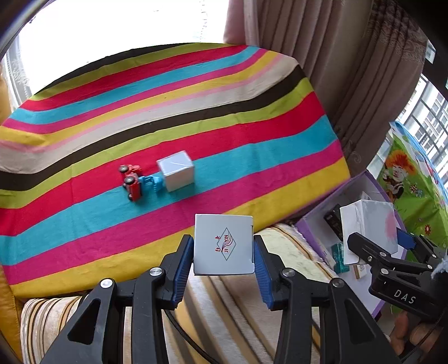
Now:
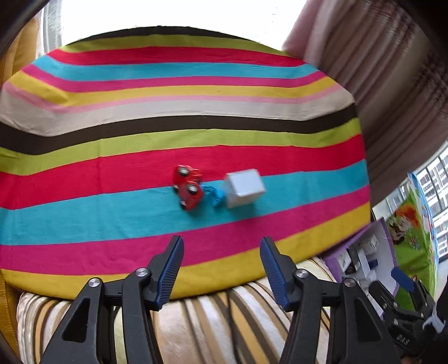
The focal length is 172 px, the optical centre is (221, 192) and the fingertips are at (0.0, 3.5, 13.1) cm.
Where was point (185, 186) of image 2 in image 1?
[125, 180]
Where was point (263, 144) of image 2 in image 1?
[206, 129]
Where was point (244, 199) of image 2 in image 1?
[175, 179]
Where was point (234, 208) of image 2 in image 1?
[175, 191]
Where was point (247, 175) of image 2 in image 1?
[175, 157]
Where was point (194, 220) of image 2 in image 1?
[140, 208]
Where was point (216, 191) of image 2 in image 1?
[154, 179]
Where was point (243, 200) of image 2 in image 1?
[175, 180]
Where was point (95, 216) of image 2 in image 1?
[71, 222]
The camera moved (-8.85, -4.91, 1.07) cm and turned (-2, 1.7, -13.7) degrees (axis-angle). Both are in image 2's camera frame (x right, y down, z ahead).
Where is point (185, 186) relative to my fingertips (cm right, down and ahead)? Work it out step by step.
Same point in image 1: (125, 180)
Lens distortion: too large to triangulate
Depth by eye ~ 19.3 cm
Right of the camera = (x - centre x) * depth / focal length = (185 - 221) * 19.3 / 172 = -4.0 cm
Down from the camera = (y - centre y) * depth / focal length = (186 - 192) * 19.3 / 172 = -0.7 cm
From the fingertips = (right, down, depth) - fingertips = (-4.0, -0.7, 19.3) - (0.0, 3.5, 13.1) = (-4.0, -4.2, 6.2) cm
Between the fingers? no
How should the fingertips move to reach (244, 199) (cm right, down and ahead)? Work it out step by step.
Same point in image 1: (175, 179)
Lens distortion: small
With the camera's turn undone = (175, 179) rotated by (2, -1.7, 13.7) degrees = (174, 162)
Disparity in x = 174 - 244 = -70 px
Pixels from centre = 174 - 221 = -47 px
Depth = (focal length * move right - pixels from centre * move ahead) / disparity = (172 * (-8.85) - (-47) * 1.07) / (-70) = (-1522.2 - (-50.29)) / (-70) = -1471.91 / (-70) = 21.0 cm
Right of the camera = (x - centre x) * depth / focal length = (244 - 221) * 21.0 / 172 = 2.8 cm
Down from the camera = (y - centre y) * depth / focal length = (199 - 192) * 21.0 / 172 = 0.9 cm
From the fingertips = (right, down, depth) - fingertips = (2.8, 0.9, 21.0) - (0.0, 3.5, 13.1) = (2.8, -2.6, 7.9) cm
Between the fingers? no
